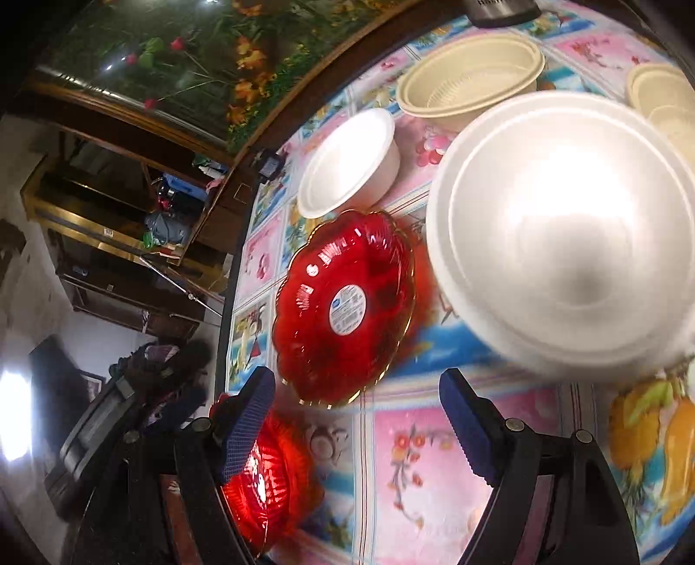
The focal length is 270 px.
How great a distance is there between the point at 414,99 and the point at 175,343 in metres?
4.550

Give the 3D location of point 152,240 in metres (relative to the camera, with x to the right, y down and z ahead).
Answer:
(-1.470, -0.429, 1.497)

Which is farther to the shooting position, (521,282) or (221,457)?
(521,282)

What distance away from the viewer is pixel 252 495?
0.557ft

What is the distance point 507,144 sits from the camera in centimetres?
11.9

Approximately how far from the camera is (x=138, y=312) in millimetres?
3623

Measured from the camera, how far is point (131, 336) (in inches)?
141.37

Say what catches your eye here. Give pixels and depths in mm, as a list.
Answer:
- labelled red plate (343, 307): 231 mm
- patterned tablecloth (435, 456): 136 mm

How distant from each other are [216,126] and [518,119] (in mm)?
1496

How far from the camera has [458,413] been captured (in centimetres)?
8.9

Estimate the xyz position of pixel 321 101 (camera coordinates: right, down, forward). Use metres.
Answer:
(-0.073, -0.427, 0.460)

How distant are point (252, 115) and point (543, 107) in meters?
1.343

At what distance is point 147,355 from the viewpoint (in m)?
2.562

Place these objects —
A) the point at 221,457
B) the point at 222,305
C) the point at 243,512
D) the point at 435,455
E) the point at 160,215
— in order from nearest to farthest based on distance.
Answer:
the point at 221,457, the point at 435,455, the point at 243,512, the point at 160,215, the point at 222,305

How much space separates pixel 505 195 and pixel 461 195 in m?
0.034

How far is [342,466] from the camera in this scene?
0.181 metres

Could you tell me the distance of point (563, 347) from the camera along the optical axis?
0.245ft

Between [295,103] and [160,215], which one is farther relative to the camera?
[160,215]
